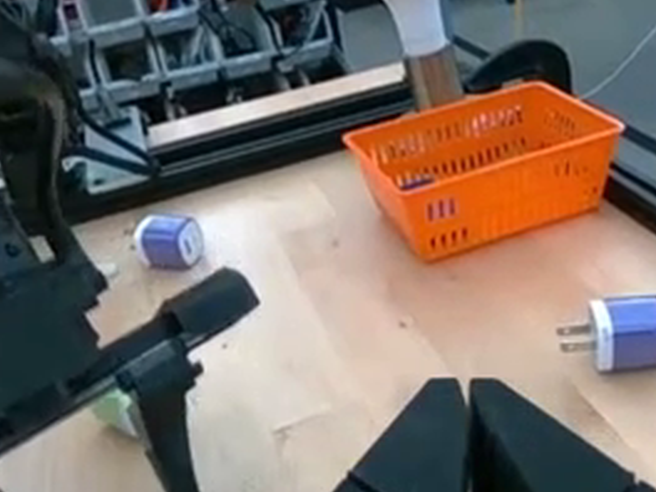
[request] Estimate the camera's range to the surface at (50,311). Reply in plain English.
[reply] From the lens, the surface at (50,311) is about 28.1 cm away.
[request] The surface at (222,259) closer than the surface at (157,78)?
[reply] Yes.
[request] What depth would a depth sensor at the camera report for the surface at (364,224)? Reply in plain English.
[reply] From the viewpoint of this photo, the surface at (364,224) is 55.9 cm away.
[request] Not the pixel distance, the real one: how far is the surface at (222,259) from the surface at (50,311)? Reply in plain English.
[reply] Measured point to point, the surface at (222,259) and the surface at (50,311) are 27.3 cm apart.
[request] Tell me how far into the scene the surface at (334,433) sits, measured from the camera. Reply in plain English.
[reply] The surface at (334,433) sits 38.1 cm from the camera.
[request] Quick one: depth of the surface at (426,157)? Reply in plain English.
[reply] The z-distance from the camera to the surface at (426,157) is 58.1 cm.
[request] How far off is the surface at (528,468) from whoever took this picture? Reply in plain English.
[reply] Measured from the camera, the surface at (528,468) is 7.6 cm away.
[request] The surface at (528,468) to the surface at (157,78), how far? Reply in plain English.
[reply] The 3D distance between the surface at (528,468) and the surface at (157,78) comes to 222.4 cm.
